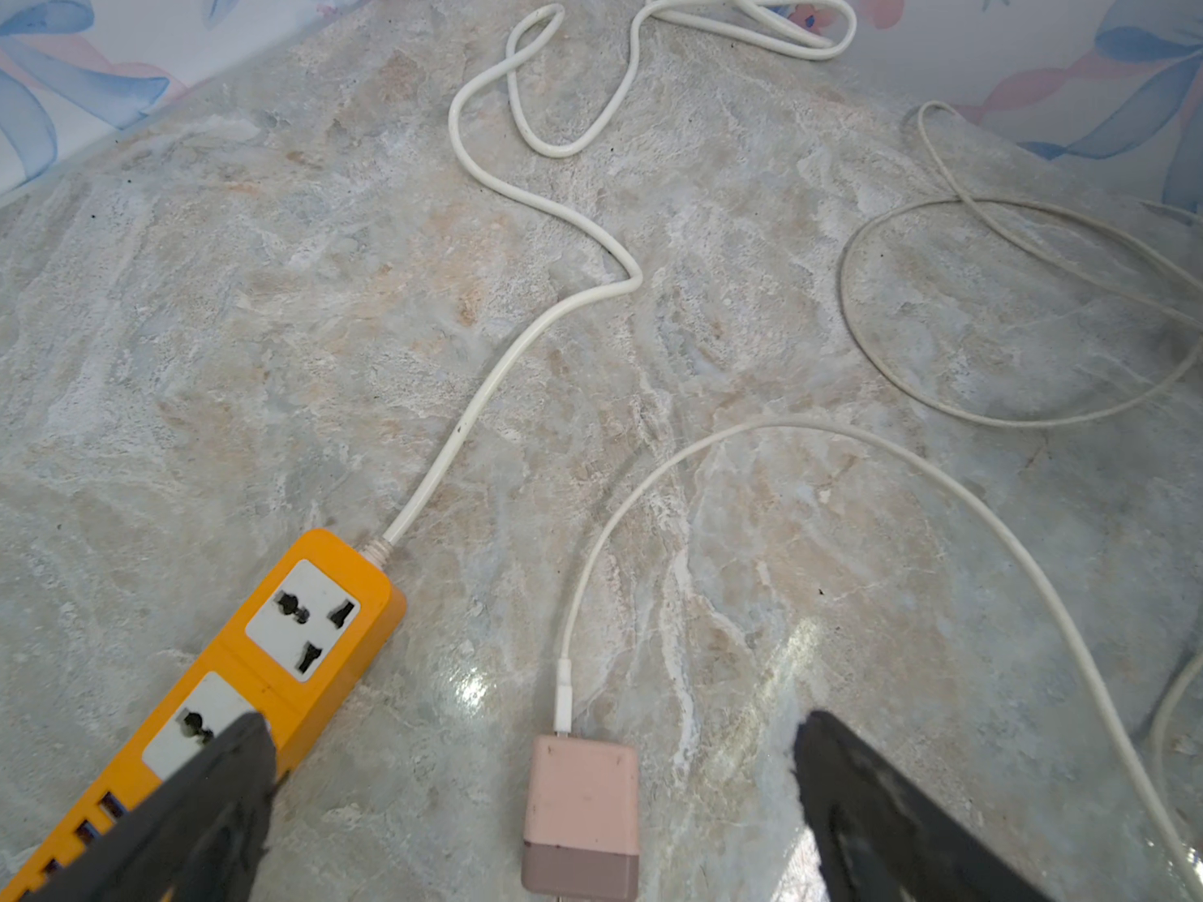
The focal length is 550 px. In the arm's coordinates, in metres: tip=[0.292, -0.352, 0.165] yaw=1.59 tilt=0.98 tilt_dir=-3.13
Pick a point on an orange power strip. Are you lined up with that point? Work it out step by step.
Orange power strip: pixel (284, 661)
Spot straight below the gripper: (537, 744)
Offset right in the image ≈ -0.100 m
Offset up in the image ≈ 0.027 m
Image right, in the arm's axes = (cos(yaw), sin(yaw)) = (cos(1.59), sin(1.59)) = (-0.019, 1.000)
Image up, in the arm's axes = (-sin(yaw), cos(yaw)) = (-1.000, -0.019)
Move = offset right × image right + offset up × image up = -0.100 × (-0.019, 1.000) + 0.027 × (-1.000, -0.019) = (-0.025, -0.101) m
Goal = tip + move = (0.292, -0.352) + (-0.025, -0.101) = (0.267, -0.453) m
Length of the move = √((-0.025)² + (-0.101)²) = 0.104 m
Lined up (within 0.02 m)? 0.104 ≥ 0.02, so no
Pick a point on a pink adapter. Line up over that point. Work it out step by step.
Pink adapter: pixel (580, 813)
Spot straight below the gripper: (537, 744)
Offset right in the image ≈ 0.016 m
Offset up in the image ≈ -0.021 m
Image right, in the arm's axes = (cos(yaw), sin(yaw)) = (cos(1.59), sin(1.59)) = (-0.019, 1.000)
Image up, in the arm's axes = (-sin(yaw), cos(yaw)) = (-1.000, -0.019)
Move = offset right × image right + offset up × image up = 0.016 × (-0.019, 1.000) + (-0.021) × (-1.000, -0.019) = (0.021, 0.016) m
Goal = tip + move = (0.292, -0.352) + (0.021, 0.016) = (0.313, -0.336) m
Length of the move = √(0.021² + 0.016²) = 0.026 m
Already lined up (within 0.02 m)? 0.026 ≥ 0.02, so no
